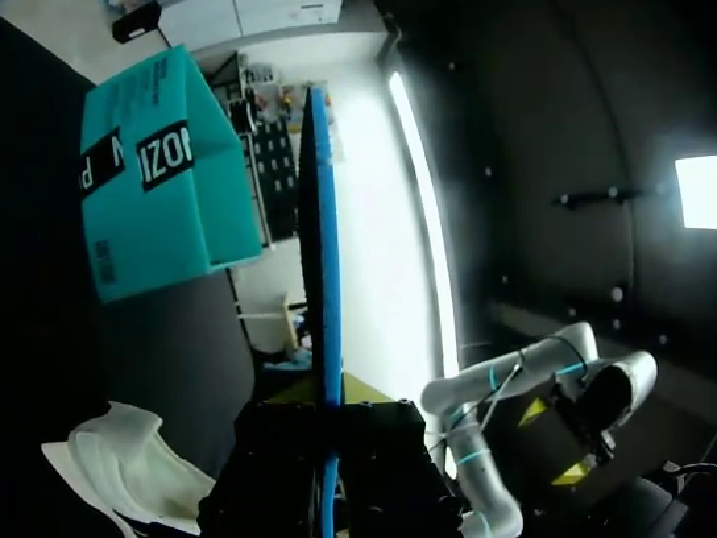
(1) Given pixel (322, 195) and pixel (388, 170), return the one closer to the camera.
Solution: pixel (322, 195)
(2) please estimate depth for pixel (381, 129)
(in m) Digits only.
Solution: 3.24
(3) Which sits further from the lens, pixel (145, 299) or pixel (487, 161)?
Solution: pixel (487, 161)
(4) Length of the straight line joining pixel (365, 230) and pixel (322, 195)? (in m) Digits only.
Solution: 3.21
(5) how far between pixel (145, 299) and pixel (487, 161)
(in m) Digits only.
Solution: 3.43
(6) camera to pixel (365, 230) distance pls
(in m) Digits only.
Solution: 3.25
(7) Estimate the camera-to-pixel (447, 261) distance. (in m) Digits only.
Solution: 2.93
